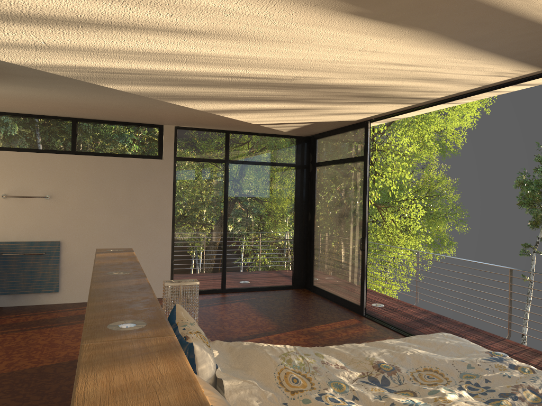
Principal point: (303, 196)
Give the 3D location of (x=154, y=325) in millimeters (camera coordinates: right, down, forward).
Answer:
(-573, 498, 1798)

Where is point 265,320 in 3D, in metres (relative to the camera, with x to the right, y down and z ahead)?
(-0.46, 1.49, 5.63)

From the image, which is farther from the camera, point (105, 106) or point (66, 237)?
point (66, 237)

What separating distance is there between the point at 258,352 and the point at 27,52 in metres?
1.63

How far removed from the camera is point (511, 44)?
2.43 meters

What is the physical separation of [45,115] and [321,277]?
14.5 ft

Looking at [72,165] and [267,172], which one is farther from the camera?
[267,172]

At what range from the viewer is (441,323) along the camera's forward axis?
566cm

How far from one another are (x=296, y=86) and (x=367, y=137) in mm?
3136

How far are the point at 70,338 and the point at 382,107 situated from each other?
3.90 metres

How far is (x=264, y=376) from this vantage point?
2.14m

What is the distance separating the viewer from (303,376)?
216 cm

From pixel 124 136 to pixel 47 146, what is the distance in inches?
38.0

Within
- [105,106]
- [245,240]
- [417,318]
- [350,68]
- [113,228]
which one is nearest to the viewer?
[350,68]

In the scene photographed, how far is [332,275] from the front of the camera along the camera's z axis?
22.2 feet

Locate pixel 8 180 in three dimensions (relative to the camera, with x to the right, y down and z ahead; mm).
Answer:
(-3751, -203, 5938)

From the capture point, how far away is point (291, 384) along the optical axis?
207 centimetres

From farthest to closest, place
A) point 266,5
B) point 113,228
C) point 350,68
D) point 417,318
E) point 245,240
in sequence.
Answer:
point 245,240
point 113,228
point 417,318
point 350,68
point 266,5

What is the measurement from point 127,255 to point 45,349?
1461mm

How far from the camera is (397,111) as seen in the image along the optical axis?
206 inches

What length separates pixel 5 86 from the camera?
2.63 meters

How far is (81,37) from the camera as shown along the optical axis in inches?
60.6

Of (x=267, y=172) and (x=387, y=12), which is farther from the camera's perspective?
(x=267, y=172)
